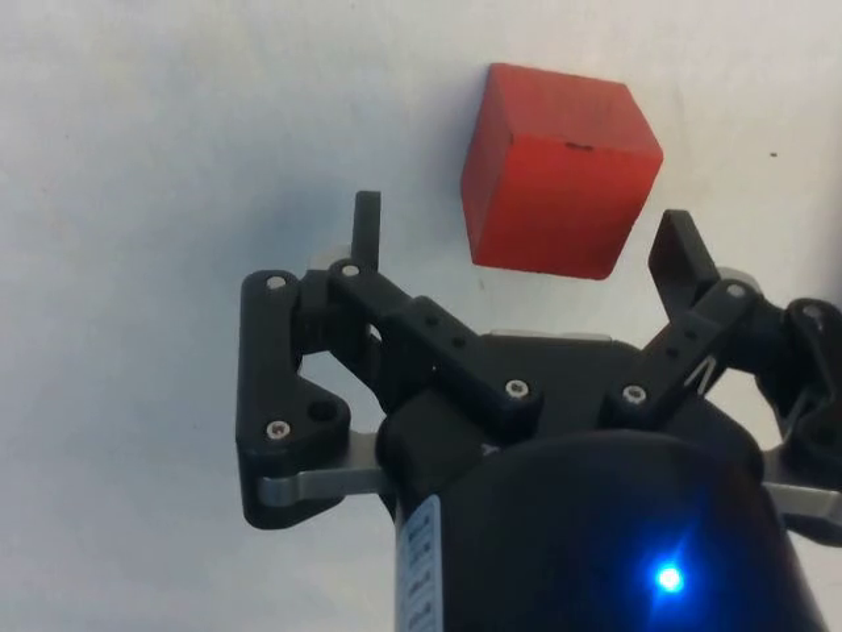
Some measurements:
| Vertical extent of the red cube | 5.3 centimetres |
